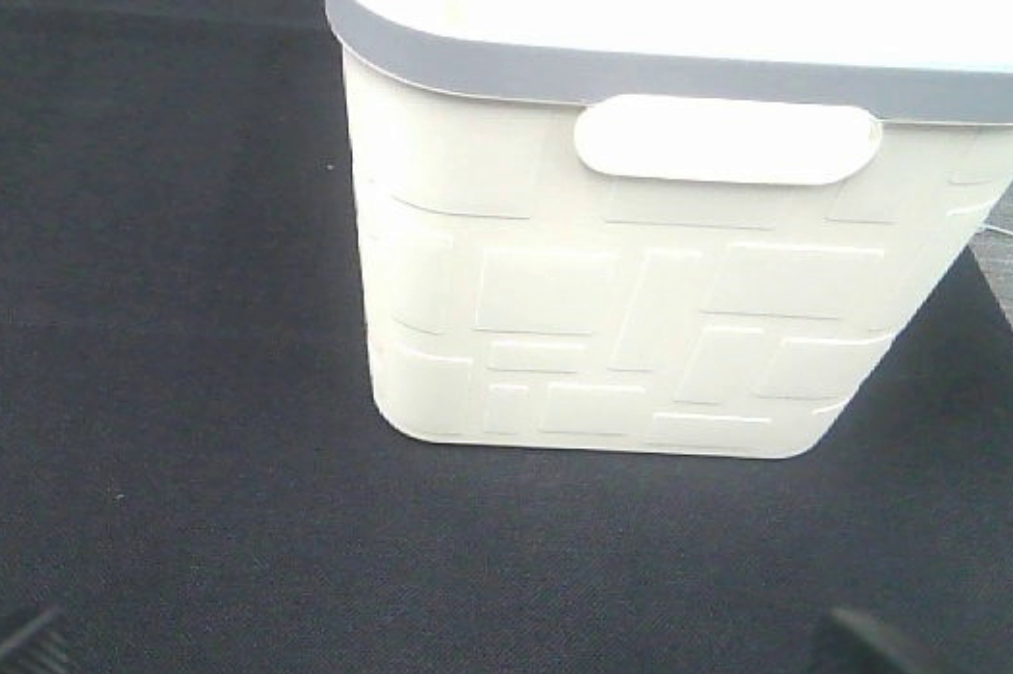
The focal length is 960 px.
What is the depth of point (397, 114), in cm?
29.0
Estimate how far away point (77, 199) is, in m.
0.502
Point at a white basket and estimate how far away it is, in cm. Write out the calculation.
Location: (671, 287)
Opposite edges: (359, 229), (977, 229)
Size in the image = 977 − 359 = 618 px
Real size ≈ 20.4 cm
Depth = focal length × real size ÷ size in the image = 960 × 20.4 ÷ 618 = 31.7 cm
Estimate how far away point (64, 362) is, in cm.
43.4
